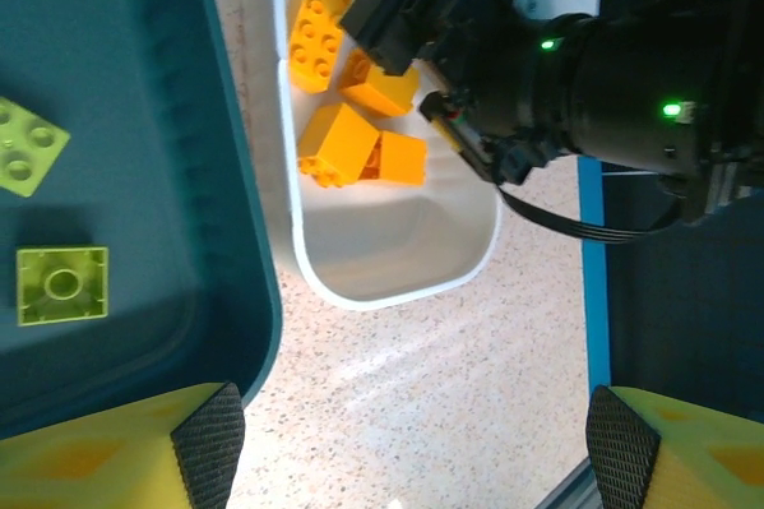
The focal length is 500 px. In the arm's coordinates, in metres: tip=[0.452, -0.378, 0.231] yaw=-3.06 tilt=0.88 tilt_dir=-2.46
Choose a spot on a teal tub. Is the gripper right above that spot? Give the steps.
Teal tub: pixel (129, 115)
Going straight down, the gripper lands at: (119, 288)
Gap right in the picture ≈ 0.005 m
Gap up in the picture ≈ 0.086 m
Picture right, in the arm's axes = (cos(yaw), sin(yaw)) = (cos(-3.06), sin(-3.06)) = (-0.997, -0.082)
Picture up, in the arm's axes = (-sin(yaw), cos(yaw)) = (0.082, -0.997)
Move = gap right × picture right + gap up × picture up = 0.005 × (-0.997, -0.082) + 0.086 × (0.082, -0.997) = (0.002, -0.086) m
Goal = tip + move = (0.452, -0.378) + (0.002, -0.086) = (0.454, -0.464) m
Length of the move = √(0.002² + (-0.086)²) = 0.086 m
Lined up (within 0.02 m)? 0.086 ≥ 0.02, so no
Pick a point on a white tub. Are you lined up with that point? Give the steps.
White tub: pixel (383, 228)
Going straight down, the gripper lands at: (119, 288)
Gap right in the picture ≈ 0.170 m
Gap up in the picture ≈ 0.027 m
Picture right, in the arm's axes = (cos(yaw), sin(yaw)) = (cos(-3.06), sin(-3.06)) = (-0.997, -0.082)
Picture up, in the arm's axes = (-sin(yaw), cos(yaw)) = (0.082, -0.997)
Move = gap right × picture right + gap up × picture up = 0.170 × (-0.997, -0.082) + 0.027 × (0.082, -0.997) = (-0.167, -0.041) m
Goal = tip + move = (0.452, -0.378) + (-0.167, -0.041) = (0.285, -0.419) m
Length of the move = √((-0.167)² + (-0.041)²) = 0.172 m
Lined up (within 0.02 m)? 0.172 ≥ 0.02, so no
